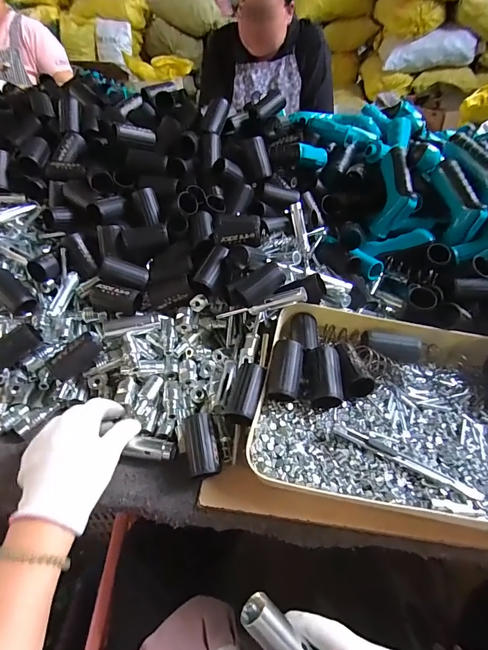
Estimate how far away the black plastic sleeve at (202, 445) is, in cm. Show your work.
Opposite edges: (195, 413), (206, 477)
Physical size ≈ 6.9 cm
Size in the image = √((206 − 195)² + (477 − 413)²) = 65 px
Focal length ≈ 370 px
Depth = focal length × physical size ÷ size in the image = 370 × 6.9 ÷ 65 = 39.3 cm
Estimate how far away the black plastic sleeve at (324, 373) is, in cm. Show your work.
Opposite edges: (319, 345), (328, 409)
Physical size ≈ 7.1 cm
Size in the image = √((328 − 319)² + (409 − 345)²) = 65 px
Depth = focal length × physical size ÷ size in the image = 370 × 7.1 ÷ 65 = 40.4 cm
